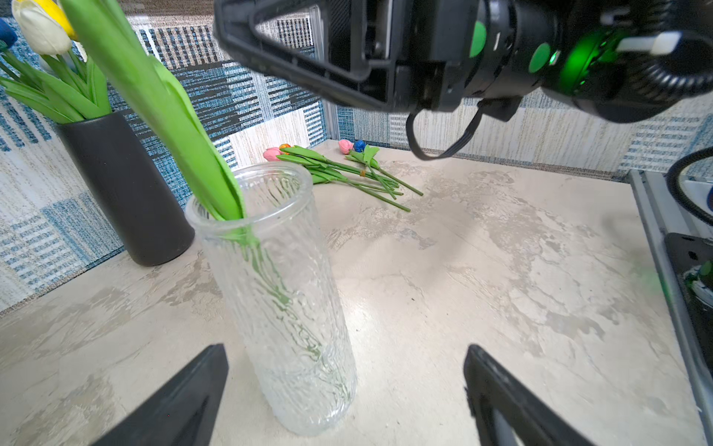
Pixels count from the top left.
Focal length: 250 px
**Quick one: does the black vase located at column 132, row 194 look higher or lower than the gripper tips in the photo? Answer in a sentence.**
The black vase located at column 132, row 194 is higher in the photo.

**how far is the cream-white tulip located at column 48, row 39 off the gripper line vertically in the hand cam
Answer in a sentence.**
Shift 0.124 m up to line up.

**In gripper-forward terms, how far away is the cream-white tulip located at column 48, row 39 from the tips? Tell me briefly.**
0.237 m.

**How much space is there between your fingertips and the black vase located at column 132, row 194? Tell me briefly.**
approx 0.405 m

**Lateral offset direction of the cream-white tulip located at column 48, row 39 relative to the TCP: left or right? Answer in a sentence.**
It's left for the cream-white tulip located at column 48, row 39.

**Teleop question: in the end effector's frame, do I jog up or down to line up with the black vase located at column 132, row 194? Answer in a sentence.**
Move the gripper down.

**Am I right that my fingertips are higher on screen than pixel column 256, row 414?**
Yes.

